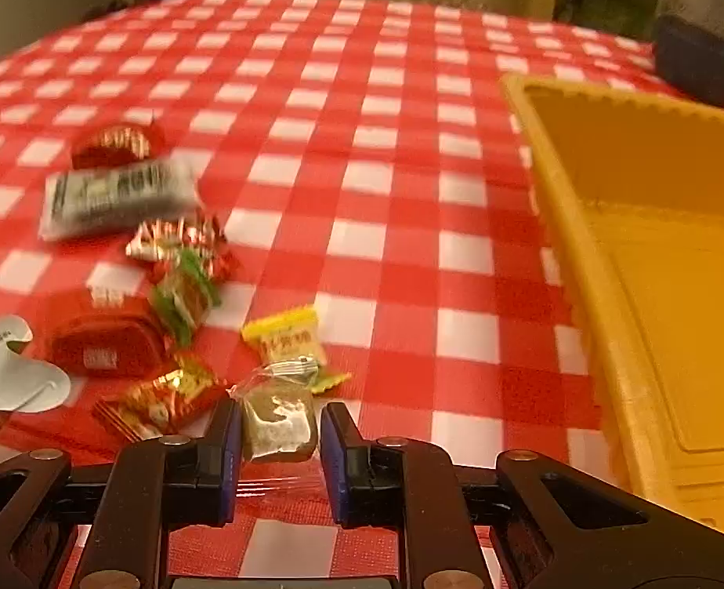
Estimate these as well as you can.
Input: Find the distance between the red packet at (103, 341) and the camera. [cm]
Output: 20.9
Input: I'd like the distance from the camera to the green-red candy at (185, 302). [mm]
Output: 222
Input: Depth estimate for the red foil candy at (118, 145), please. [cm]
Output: 30.2
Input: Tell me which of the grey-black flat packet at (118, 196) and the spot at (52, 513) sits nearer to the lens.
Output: spot at (52, 513)
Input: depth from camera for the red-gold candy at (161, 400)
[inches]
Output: 7.5
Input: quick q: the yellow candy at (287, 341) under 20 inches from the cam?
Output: yes
